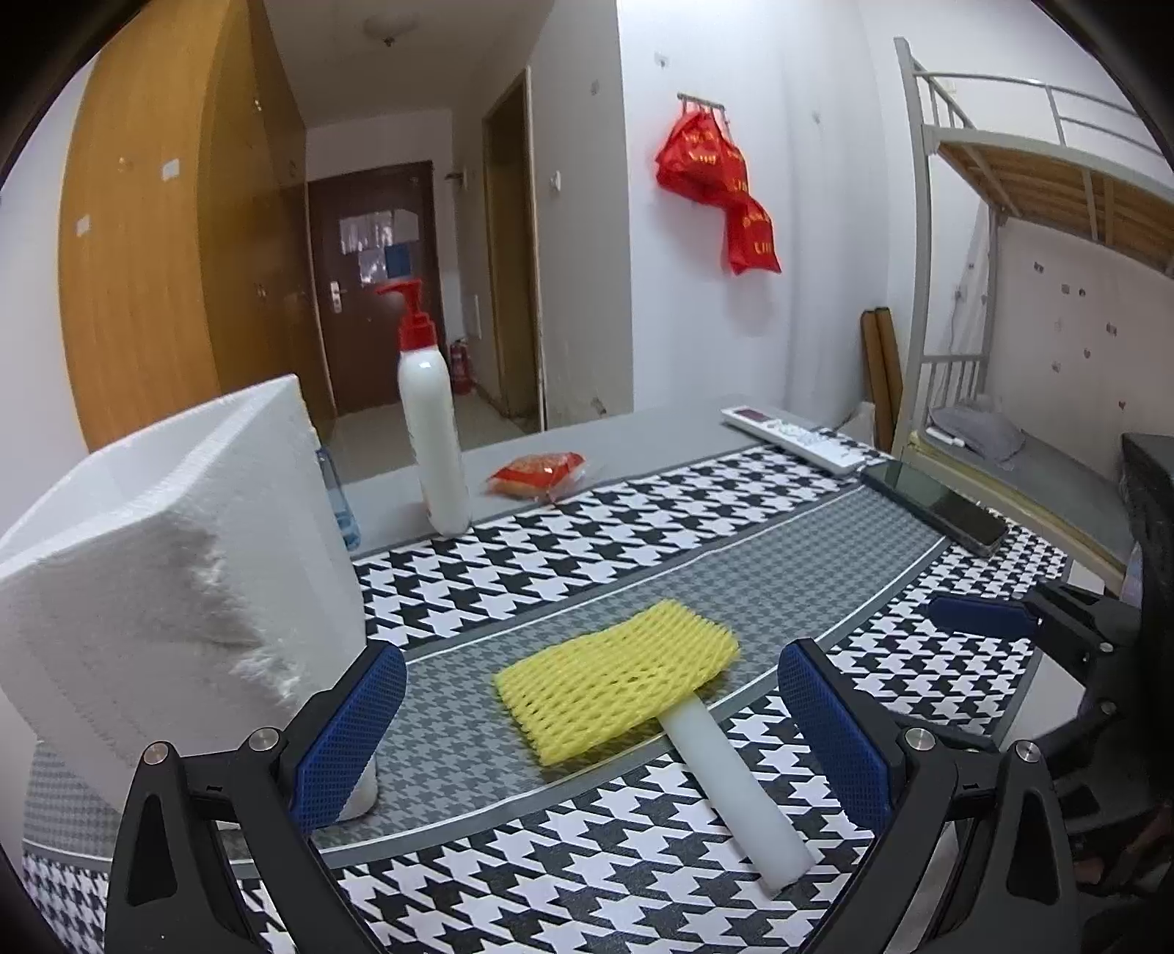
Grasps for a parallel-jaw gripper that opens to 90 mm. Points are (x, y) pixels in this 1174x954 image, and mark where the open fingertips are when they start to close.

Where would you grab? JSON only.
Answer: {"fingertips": [[578, 632], [669, 745]]}

